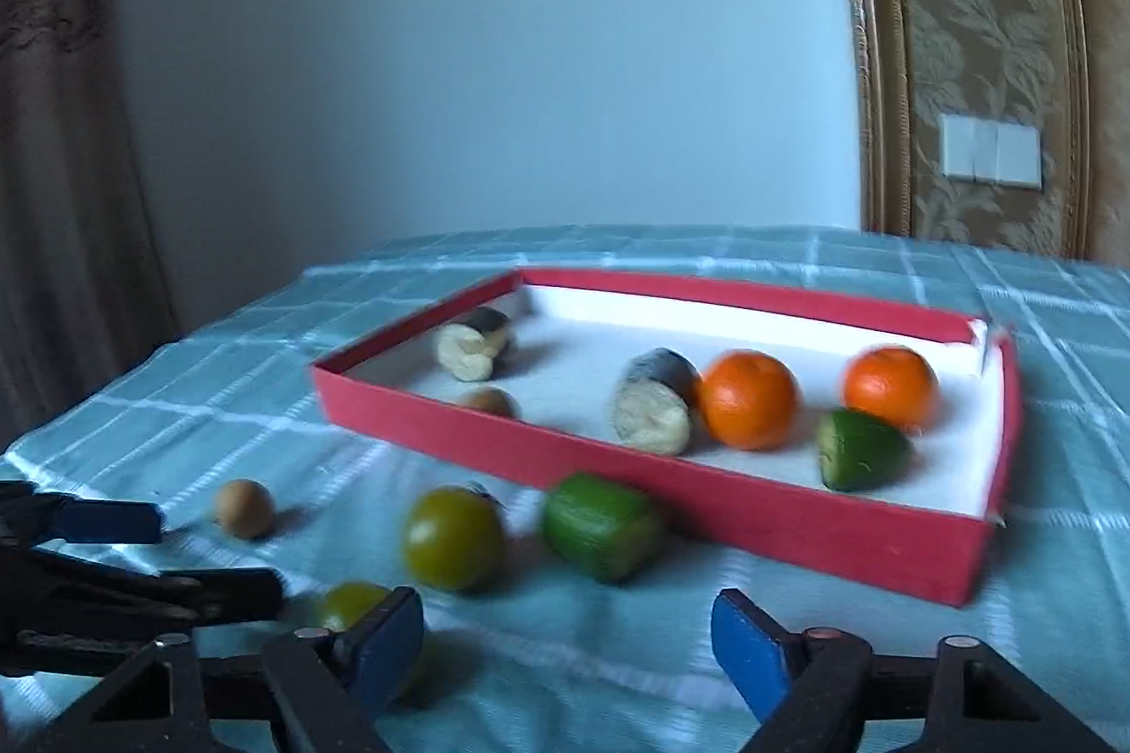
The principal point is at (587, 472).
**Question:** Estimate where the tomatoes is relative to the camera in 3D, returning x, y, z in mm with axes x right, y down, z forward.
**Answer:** -37, 28, 199

